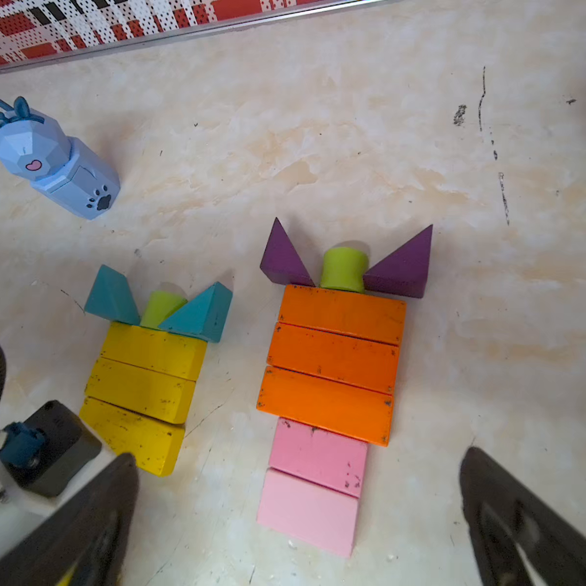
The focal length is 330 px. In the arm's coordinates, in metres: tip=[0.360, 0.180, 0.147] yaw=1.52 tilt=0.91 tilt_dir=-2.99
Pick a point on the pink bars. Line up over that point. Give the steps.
Pink bars: pixel (315, 488)
Where the gripper would land: (342, 462)
Offset right in the picture ≈ -0.017 m
Offset up in the picture ≈ -0.014 m
Picture right, in the arm's axes = (cos(yaw), sin(yaw)) = (cos(1.52), sin(1.52)) = (0.051, 0.999)
Picture up, in the arm's axes = (-sin(yaw), cos(yaw)) = (-0.999, 0.051)
Move = offset right × picture right + offset up × picture up = -0.017 × (0.051, 0.999) + (-0.014) × (-0.999, 0.051) = (0.013, -0.018) m
New position = tip + move = (0.360, 0.180) + (0.013, -0.018) = (0.373, 0.162) m
Length of the move = √(0.013² + (-0.018)²) = 0.022 m
Lined up before the move (within 0.02 m)? 0.022 ≥ 0.02, so no
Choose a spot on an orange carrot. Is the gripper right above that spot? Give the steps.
Orange carrot: pixel (333, 361)
Where the gripper would land: (342, 462)
Offset right in the picture ≈ -0.003 m
Offset up in the picture ≈ 0.058 m
Picture right, in the arm's axes = (cos(yaw), sin(yaw)) = (cos(1.52), sin(1.52)) = (0.051, 0.999)
Picture up, in the arm's axes = (-sin(yaw), cos(yaw)) = (-0.999, 0.051)
Move = offset right × picture right + offset up × picture up = -0.003 × (0.051, 0.999) + 0.058 × (-0.999, 0.051) = (-0.058, 0.000) m
New position = tip + move = (0.360, 0.180) + (-0.058, 0.000) = (0.302, 0.180) m
Length of the move = √((-0.058)² + 0.000²) = 0.058 m
Lined up (within 0.02 m)? 0.058 ≥ 0.02, so no
